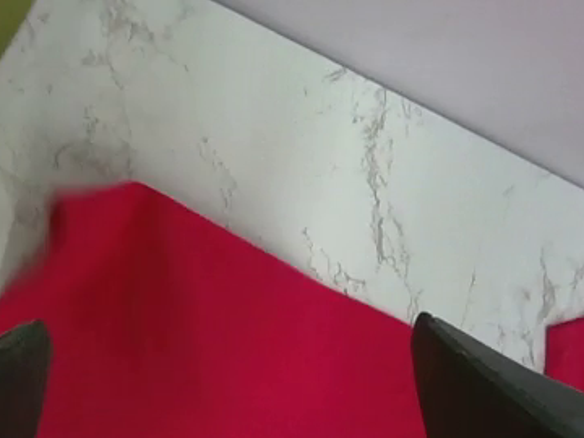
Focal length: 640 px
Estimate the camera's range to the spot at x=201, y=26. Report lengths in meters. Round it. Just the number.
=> 0.33
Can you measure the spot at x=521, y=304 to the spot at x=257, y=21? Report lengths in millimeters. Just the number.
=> 256
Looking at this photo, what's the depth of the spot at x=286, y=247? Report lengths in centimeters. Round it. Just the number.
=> 35
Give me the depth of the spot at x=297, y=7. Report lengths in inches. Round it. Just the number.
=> 13
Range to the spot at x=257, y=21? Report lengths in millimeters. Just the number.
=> 353
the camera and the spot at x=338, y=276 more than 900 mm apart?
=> No.
